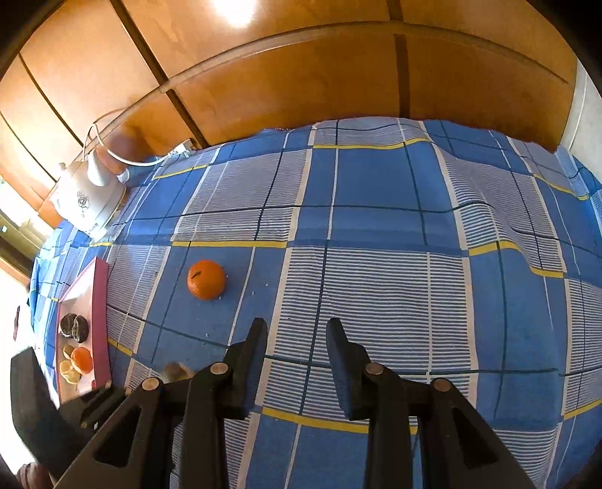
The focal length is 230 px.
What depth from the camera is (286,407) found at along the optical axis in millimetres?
158

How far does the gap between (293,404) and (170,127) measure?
0.511m

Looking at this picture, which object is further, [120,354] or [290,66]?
[290,66]

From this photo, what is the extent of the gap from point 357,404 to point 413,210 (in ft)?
0.664

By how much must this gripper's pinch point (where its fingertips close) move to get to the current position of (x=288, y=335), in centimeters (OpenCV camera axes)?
(-0.8, 2.5, 5.9)

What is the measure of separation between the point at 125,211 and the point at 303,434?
0.496m

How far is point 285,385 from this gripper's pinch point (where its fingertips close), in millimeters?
74

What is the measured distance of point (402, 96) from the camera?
0.263m

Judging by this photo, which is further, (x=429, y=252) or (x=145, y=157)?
(x=145, y=157)

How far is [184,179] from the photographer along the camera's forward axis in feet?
1.147

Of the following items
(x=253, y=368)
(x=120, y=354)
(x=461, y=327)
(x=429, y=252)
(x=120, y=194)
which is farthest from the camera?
(x=120, y=194)

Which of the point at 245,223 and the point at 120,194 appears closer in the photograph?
the point at 245,223

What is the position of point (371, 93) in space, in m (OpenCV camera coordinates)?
(0.116, -0.262, 0.273)

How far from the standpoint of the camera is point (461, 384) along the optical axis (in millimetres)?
126

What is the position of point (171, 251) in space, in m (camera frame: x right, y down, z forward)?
(-0.165, -0.014, 0.275)

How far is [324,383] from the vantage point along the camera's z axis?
16.1cm

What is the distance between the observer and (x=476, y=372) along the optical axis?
0.125m

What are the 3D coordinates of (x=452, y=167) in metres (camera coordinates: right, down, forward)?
(0.174, -0.106, 0.200)

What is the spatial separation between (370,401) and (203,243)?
252 mm

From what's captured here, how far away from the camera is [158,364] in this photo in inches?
7.99

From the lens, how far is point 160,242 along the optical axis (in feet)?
0.951

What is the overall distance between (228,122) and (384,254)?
36.2cm

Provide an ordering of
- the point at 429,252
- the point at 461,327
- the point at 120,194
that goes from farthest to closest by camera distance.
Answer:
the point at 120,194 → the point at 429,252 → the point at 461,327

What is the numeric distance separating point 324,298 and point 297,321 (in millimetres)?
30

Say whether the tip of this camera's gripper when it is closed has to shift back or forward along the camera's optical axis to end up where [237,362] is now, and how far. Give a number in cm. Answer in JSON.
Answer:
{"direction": "back", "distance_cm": 4.7}

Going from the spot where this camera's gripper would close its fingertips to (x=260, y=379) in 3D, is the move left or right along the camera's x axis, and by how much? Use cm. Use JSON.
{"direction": "left", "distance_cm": 3.1}

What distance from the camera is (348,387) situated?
0.072 metres
